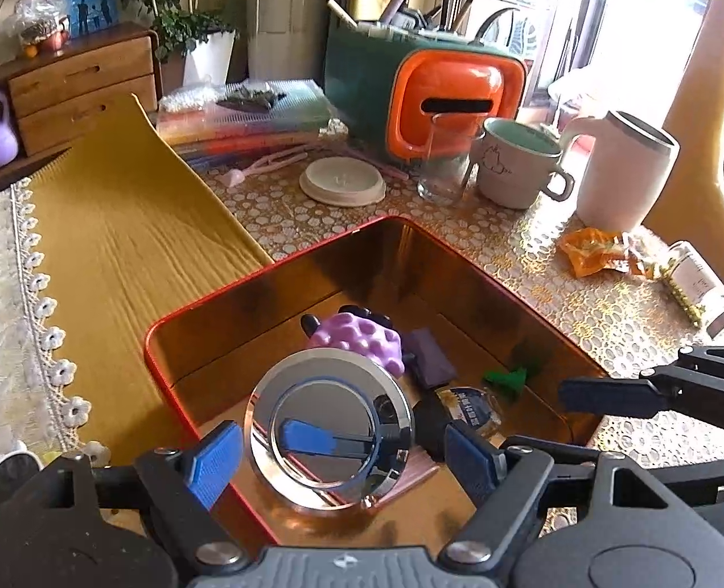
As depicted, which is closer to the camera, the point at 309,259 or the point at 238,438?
the point at 238,438

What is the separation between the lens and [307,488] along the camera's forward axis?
5.09 inches

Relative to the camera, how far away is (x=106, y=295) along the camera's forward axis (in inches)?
10.85

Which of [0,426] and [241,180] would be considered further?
[241,180]

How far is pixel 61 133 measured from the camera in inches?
42.71

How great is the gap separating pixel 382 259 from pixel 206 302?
0.424ft

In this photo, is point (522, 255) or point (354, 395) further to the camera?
point (522, 255)

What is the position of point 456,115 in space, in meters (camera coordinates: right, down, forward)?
(0.098, -0.184, 0.407)

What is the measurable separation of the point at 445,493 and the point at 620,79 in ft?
9.450

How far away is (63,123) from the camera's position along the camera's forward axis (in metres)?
1.071

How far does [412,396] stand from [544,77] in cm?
255.0

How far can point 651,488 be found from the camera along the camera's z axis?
65 mm

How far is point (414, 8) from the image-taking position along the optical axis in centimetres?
127.5

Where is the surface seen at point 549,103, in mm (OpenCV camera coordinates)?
(1154, -1188, 2263)

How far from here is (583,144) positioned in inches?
17.00

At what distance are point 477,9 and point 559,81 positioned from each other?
1069mm

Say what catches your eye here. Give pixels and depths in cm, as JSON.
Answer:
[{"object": "orange snack packet", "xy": [593, 251], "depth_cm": 36.6}, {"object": "yellow mat", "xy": [121, 231], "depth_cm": 32.7}, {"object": "red tin box", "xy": [167, 340], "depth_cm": 19.6}, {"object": "dark purple block", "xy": [431, 357], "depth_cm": 24.6}, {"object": "jar", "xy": [702, 288], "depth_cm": 32.4}, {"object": "white jug", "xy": [625, 172], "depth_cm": 36.1}]

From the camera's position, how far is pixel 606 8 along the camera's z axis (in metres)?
1.923
